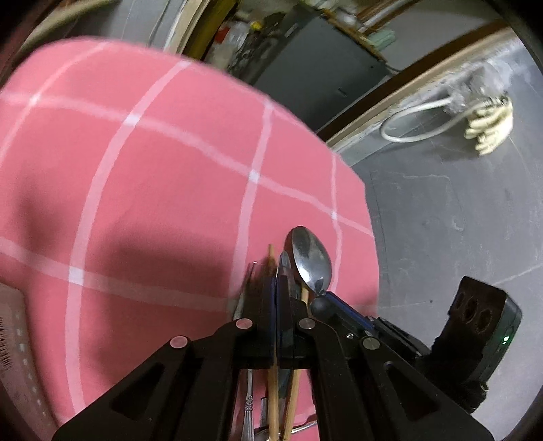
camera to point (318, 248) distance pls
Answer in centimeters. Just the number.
17.1

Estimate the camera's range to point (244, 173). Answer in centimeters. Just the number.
15.7

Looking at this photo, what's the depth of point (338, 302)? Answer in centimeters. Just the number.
14.8

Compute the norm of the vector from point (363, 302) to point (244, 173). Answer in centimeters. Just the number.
18.7

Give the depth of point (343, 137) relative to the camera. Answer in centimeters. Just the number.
73.6

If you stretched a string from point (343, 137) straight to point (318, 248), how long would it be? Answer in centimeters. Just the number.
72.3

